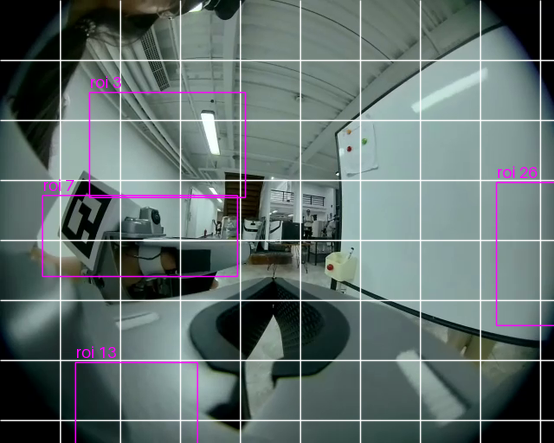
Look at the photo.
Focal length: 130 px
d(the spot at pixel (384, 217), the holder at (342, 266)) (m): 0.25
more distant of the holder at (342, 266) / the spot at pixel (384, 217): holder at (342, 266)
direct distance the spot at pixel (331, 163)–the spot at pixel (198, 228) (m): 4.51
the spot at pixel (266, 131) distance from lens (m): 2.07
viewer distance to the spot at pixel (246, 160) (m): 3.09
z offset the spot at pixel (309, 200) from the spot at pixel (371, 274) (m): 3.49
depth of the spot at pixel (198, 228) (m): 4.02
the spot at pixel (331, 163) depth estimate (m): 3.04
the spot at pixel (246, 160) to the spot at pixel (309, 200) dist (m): 2.16
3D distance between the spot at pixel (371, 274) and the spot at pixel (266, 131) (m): 2.49
